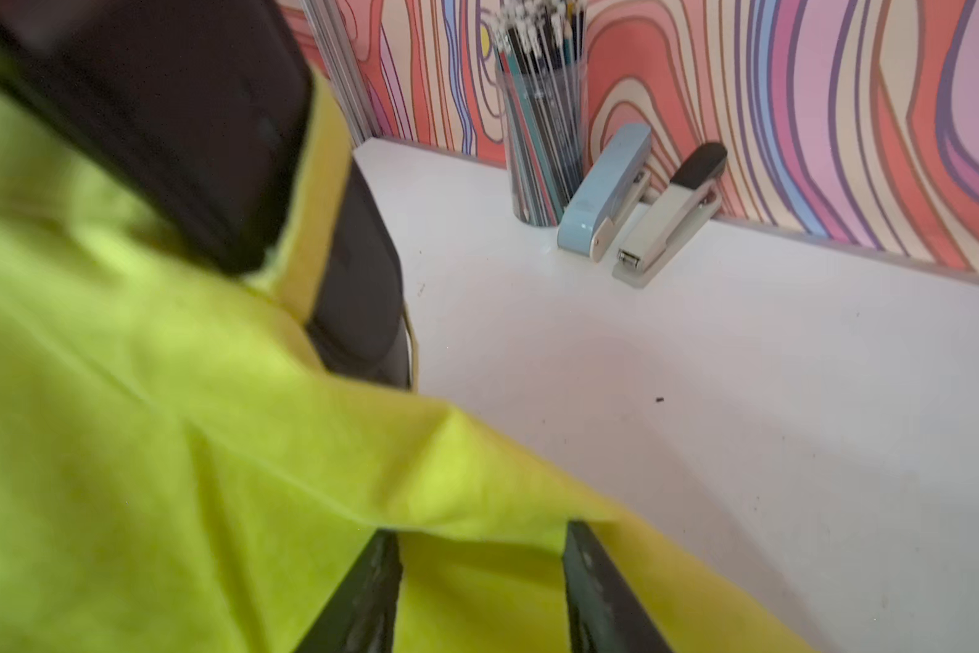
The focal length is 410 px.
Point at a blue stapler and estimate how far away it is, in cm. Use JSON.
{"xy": [604, 189], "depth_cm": 40.1}
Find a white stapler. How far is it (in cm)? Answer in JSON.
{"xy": [669, 216], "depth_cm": 38.1}
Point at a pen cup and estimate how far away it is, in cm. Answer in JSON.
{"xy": [545, 113], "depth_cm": 37.6}
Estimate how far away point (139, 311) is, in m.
0.061
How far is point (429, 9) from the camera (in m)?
0.516
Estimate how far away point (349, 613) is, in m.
0.059
